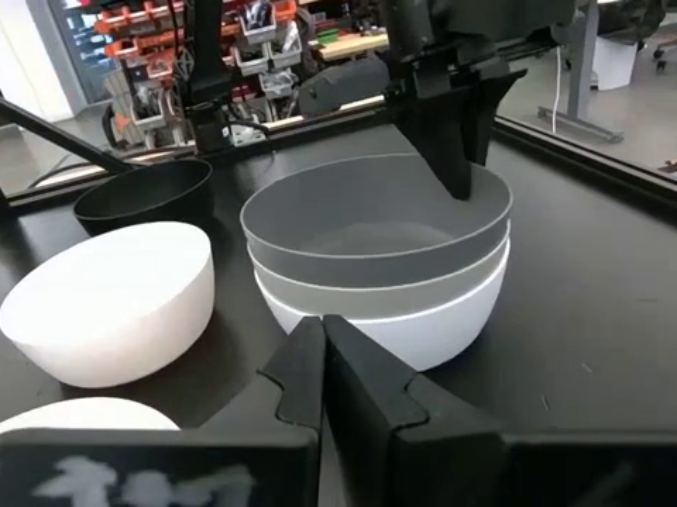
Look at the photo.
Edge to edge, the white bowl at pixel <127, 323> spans 13.4 centimetres.
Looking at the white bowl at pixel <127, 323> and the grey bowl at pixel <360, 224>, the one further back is the grey bowl.
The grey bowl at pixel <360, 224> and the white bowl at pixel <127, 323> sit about 18.5 centimetres from each other.
